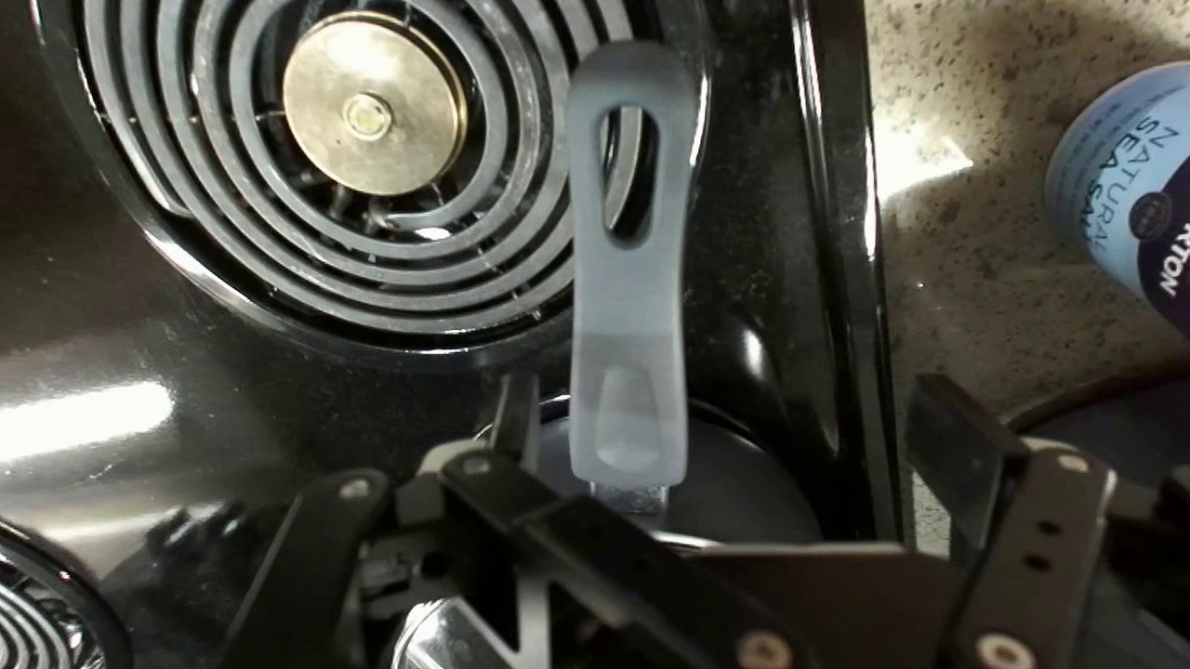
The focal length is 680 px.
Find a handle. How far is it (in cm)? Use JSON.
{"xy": [629, 359], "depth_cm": 18.8}
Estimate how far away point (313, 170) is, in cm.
26.2
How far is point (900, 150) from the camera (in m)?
0.308
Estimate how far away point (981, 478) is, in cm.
13.1
